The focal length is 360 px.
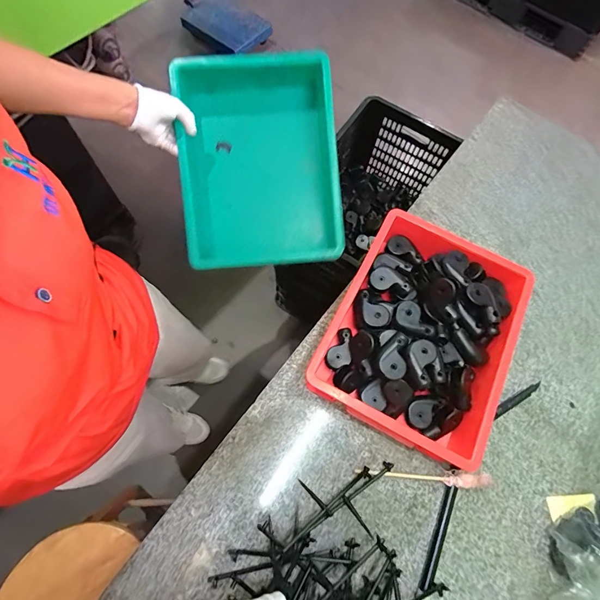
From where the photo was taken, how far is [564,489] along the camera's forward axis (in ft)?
1.792

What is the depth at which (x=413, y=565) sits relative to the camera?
50.1 centimetres

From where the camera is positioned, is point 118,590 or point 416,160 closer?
point 118,590

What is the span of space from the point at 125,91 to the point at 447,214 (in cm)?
59.5

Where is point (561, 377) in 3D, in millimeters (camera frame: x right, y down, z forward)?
(447, 133, 610)

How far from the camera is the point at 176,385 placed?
1.262 metres

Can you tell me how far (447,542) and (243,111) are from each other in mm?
773

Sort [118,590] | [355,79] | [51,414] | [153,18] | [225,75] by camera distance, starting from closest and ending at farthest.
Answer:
[51,414] < [118,590] < [225,75] < [153,18] < [355,79]

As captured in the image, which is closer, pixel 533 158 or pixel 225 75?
pixel 225 75

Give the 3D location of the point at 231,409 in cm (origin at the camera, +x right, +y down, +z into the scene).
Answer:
(-24.3, 39.0, 126.7)

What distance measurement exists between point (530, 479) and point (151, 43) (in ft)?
7.232

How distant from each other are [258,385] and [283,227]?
80.2cm

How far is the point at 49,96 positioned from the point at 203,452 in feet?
3.539

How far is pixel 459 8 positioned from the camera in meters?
2.048

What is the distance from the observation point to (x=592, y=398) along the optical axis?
60.0cm

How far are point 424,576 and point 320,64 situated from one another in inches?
31.42

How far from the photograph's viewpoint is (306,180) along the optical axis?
25.78 inches

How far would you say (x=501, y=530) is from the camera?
20.59 inches

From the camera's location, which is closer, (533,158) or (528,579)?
(528,579)

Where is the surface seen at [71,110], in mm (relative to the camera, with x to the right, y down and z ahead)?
(-311, -258, 485)

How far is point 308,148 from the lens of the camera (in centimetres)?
65.5

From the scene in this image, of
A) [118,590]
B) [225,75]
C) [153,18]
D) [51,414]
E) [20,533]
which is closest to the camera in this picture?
[51,414]

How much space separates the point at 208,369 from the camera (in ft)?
4.143
